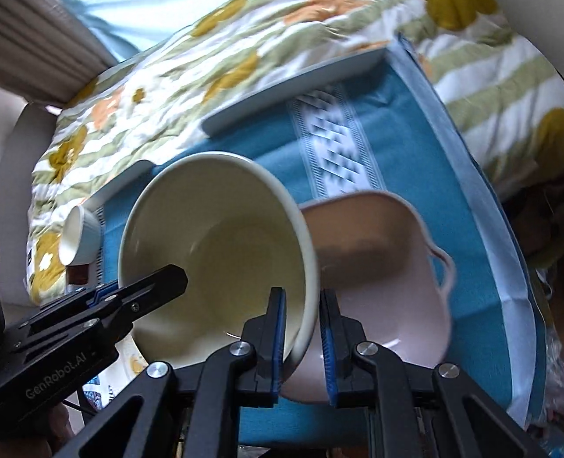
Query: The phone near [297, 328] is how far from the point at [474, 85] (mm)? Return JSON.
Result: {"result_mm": null}
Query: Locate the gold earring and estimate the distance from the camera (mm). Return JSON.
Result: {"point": null, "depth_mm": null}
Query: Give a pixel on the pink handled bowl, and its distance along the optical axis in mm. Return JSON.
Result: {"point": [387, 263], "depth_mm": 191}
